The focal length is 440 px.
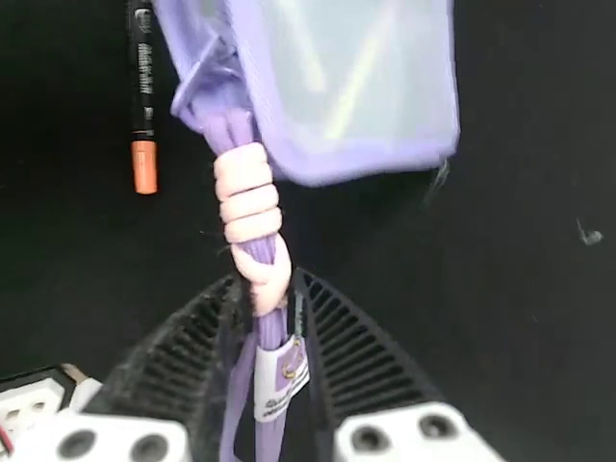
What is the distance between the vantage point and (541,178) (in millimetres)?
334

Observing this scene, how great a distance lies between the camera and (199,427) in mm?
81

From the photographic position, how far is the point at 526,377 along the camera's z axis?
32.4 cm

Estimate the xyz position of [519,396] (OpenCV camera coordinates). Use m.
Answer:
(0.159, 0.124, 0.321)

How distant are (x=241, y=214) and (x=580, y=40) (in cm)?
36.2

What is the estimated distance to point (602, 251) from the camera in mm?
358

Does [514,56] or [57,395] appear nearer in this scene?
[57,395]

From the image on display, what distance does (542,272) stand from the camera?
33.2 cm

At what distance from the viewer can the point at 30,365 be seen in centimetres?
20.4

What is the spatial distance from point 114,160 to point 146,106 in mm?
31

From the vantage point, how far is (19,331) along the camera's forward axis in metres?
0.203

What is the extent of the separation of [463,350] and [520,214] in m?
0.110

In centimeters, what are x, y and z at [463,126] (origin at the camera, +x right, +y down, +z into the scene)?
(11.2, -7.0, 30.5)

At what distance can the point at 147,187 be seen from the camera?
0.714ft

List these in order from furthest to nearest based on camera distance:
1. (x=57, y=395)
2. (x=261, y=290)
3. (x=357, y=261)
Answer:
1. (x=357, y=261)
2. (x=57, y=395)
3. (x=261, y=290)

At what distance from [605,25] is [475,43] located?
148mm

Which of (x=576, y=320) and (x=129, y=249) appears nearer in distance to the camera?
(x=129, y=249)
